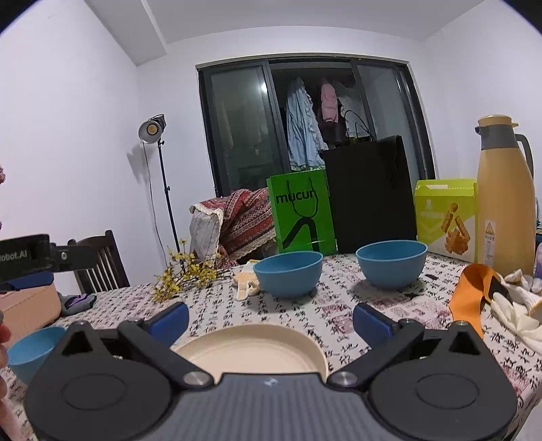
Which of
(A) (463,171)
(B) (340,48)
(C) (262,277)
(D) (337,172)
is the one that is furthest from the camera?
(A) (463,171)

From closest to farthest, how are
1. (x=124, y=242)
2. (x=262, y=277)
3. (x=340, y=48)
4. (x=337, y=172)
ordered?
(x=262, y=277) < (x=337, y=172) < (x=124, y=242) < (x=340, y=48)

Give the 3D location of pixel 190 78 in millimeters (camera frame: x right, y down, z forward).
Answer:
(-774, -1587, 1928)

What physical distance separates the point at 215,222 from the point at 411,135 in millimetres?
2478

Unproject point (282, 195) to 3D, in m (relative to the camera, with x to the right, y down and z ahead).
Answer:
(0.031, -0.150, 0.755)

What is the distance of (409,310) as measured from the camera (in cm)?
36.3

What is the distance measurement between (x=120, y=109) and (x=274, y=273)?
197.1 cm

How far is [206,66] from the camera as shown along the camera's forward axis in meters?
1.941

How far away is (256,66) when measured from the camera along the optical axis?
2061mm

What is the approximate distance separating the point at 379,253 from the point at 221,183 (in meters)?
1.882

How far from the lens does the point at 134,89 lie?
5.812 feet

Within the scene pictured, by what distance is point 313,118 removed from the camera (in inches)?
106.13

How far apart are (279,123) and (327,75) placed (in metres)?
1.079

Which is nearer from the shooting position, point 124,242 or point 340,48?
point 124,242

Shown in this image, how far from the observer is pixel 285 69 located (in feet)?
7.322

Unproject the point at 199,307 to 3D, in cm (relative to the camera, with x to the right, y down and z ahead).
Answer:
(-17.2, 14.6, 56.6)

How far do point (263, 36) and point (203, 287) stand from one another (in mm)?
2572

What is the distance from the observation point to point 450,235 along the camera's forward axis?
1.710ft

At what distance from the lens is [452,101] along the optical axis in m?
2.044

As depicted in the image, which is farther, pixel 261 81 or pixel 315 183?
pixel 261 81

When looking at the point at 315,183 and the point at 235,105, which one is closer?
the point at 315,183

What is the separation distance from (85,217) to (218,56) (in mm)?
1959

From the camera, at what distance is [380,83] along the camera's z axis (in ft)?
7.326
